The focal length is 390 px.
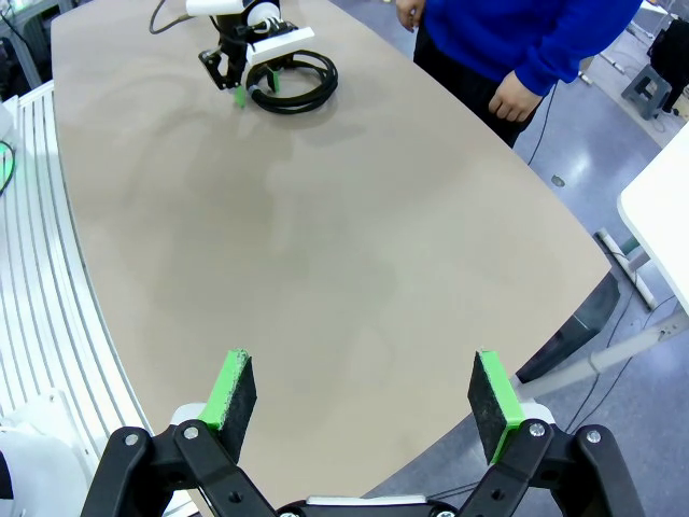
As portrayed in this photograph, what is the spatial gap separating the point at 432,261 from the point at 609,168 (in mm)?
2249

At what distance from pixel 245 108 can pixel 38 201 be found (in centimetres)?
45.8

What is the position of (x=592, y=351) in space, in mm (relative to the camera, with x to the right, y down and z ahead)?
(1031, 356, 1373)

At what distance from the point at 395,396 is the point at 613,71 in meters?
3.982

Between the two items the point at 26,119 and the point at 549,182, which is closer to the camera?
the point at 26,119

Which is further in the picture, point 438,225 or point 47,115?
point 47,115

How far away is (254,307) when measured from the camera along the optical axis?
387mm

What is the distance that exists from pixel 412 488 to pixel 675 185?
1135 millimetres

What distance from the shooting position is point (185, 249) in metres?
0.407

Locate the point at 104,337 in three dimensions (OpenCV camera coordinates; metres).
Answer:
(-0.347, 0.103, 0.482)

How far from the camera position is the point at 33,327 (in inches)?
18.45

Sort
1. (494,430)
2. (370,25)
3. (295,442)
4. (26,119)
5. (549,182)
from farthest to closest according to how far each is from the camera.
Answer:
(370,25) > (549,182) > (26,119) > (295,442) > (494,430)

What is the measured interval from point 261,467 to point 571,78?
0.823m

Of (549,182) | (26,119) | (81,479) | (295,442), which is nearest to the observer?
(295,442)

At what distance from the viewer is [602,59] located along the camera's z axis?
282.8 centimetres

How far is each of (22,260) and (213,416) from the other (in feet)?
2.228

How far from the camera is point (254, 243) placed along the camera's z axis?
1.379 ft

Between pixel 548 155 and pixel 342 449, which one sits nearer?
pixel 342 449

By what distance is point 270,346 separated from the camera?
37.1 cm

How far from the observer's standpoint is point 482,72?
76.6 cm

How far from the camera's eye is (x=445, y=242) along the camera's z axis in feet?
1.485

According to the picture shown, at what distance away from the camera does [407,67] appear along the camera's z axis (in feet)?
2.028

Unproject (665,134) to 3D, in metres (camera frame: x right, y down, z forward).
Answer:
(2.752, -1.136, 2.386)
